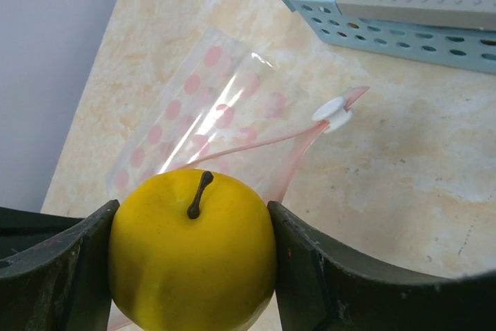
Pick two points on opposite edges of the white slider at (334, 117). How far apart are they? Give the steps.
Physical span ≈ 2.1 cm
Endpoints: (325, 104), (341, 126)
Span in the image = sqrt((341 - 325)^2 + (126 - 104)^2) = 27 px
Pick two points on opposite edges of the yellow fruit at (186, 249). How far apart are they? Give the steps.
Physical span ≈ 6.2 cm
Endpoints: (109, 249), (275, 249)
Span in the image = 275 - 109 = 166 px
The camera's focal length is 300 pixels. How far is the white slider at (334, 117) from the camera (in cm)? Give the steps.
Depth = focal length * physical span / span in the image = 300 * 2.1 / 27 = 23.3 cm
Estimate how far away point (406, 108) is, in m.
0.198
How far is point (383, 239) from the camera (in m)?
0.188
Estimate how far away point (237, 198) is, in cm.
12.0
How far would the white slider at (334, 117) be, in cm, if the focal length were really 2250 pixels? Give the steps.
Depth = focal length * physical span / span in the image = 2250 * 2.1 / 27 = 175.0 cm
